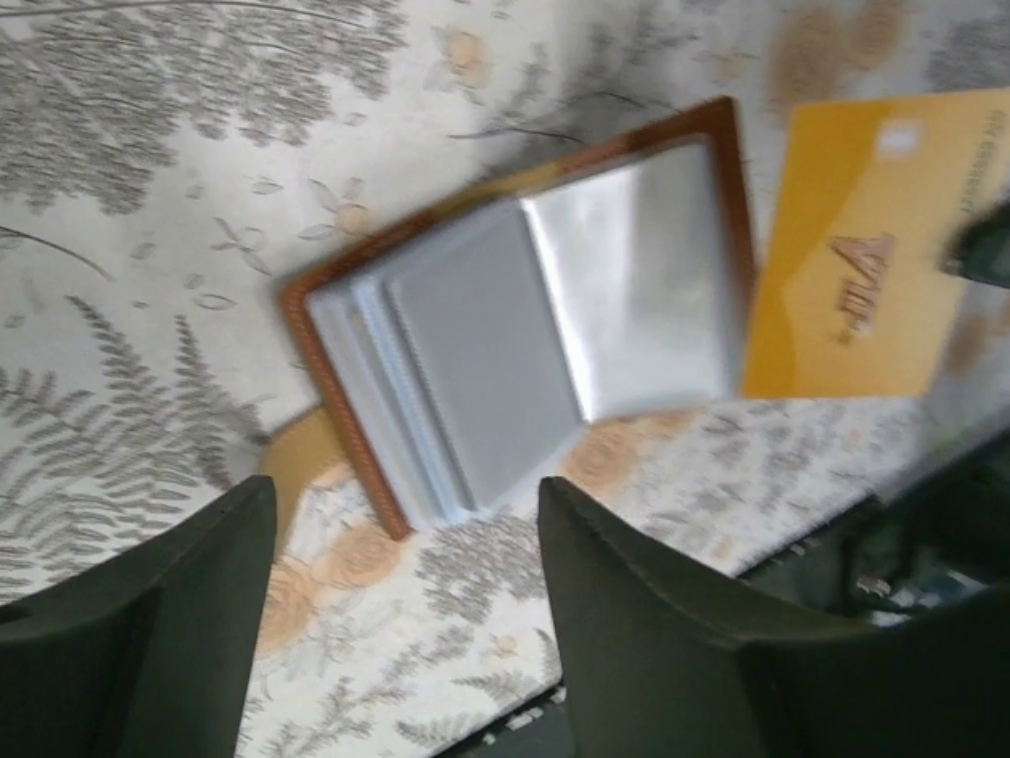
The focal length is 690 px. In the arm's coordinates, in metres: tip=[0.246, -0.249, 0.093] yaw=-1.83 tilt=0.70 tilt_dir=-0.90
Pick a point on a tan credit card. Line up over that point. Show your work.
Tan credit card: pixel (896, 161)
Going straight down, the gripper lands at: (296, 376)
Gap right in the image: about 0.127 m
Gap up in the image: about 0.066 m
Image right, in the arm's axes = (cos(yaw), sin(yaw)) = (cos(-1.83), sin(-1.83)) = (-0.256, -0.967)
Image up, in the arm's axes = (-sin(yaw), cos(yaw)) = (0.967, -0.256)
Move = gap right * image right + gap up * image up = 0.127 * (-0.256, -0.967) + 0.066 * (0.967, -0.256) = (0.031, -0.140) m
Goal = tip + move = (0.246, -0.249) + (0.031, -0.140) = (0.277, -0.389) m
Distance to move = sqrt(0.031^2 + (-0.140)^2) = 0.143 m
Lined up already (within 0.02 m)? 0.143 >= 0.02, so no
